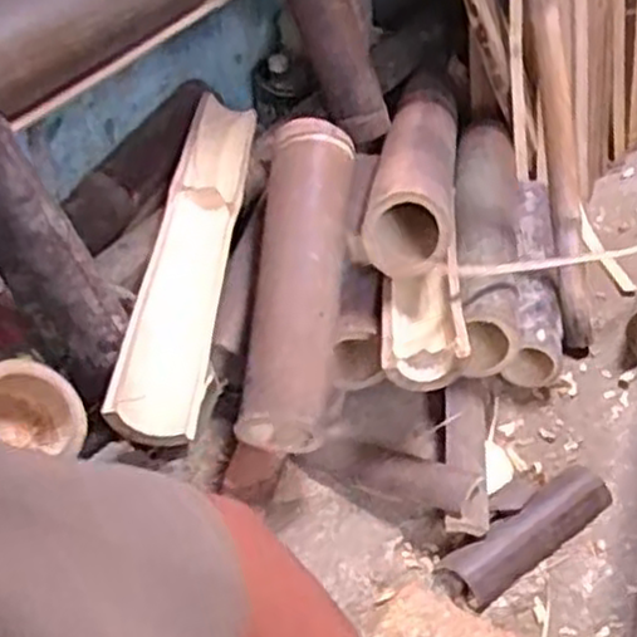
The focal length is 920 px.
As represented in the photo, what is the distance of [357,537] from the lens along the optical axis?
0.819 metres

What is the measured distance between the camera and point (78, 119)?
106.5 cm

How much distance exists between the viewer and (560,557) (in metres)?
0.796

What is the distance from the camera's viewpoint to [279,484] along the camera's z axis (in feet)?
2.827

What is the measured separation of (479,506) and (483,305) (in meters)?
0.206

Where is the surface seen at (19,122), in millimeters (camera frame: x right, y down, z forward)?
(-218, -143, 719)

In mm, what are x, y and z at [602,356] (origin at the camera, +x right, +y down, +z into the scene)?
(318, 42, 1001)

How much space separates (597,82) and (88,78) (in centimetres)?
71.2

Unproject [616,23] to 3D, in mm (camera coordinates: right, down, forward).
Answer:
(385, -378, 1183)

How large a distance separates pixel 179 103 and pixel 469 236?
38.2 centimetres

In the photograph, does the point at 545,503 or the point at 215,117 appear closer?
the point at 545,503

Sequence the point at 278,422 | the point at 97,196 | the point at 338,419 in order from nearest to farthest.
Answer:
the point at 278,422 → the point at 338,419 → the point at 97,196

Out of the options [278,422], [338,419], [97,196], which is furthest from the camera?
[97,196]

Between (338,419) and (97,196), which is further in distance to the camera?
(97,196)

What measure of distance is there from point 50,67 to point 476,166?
21.96 inches

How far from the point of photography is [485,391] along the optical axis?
97.4cm

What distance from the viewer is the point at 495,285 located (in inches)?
35.78

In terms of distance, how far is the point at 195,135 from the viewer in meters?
1.041

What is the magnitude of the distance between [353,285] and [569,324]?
260mm

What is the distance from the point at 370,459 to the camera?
2.889 ft

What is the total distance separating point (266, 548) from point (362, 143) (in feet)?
2.693

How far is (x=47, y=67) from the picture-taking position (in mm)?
713

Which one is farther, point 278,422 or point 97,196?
point 97,196
